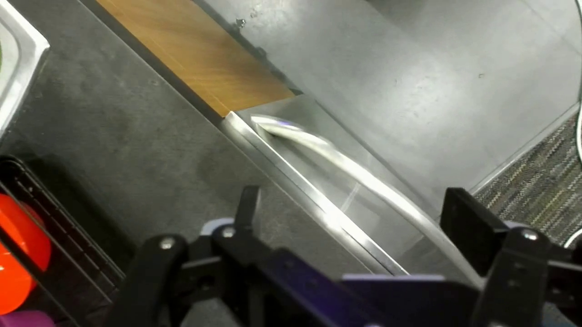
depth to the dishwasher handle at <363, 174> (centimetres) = 42.7
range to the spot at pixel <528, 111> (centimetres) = 114.7
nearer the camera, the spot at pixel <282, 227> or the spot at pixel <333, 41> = spot at pixel <282, 227>
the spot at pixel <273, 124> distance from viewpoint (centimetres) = 44.0
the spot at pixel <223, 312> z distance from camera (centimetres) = 42.2
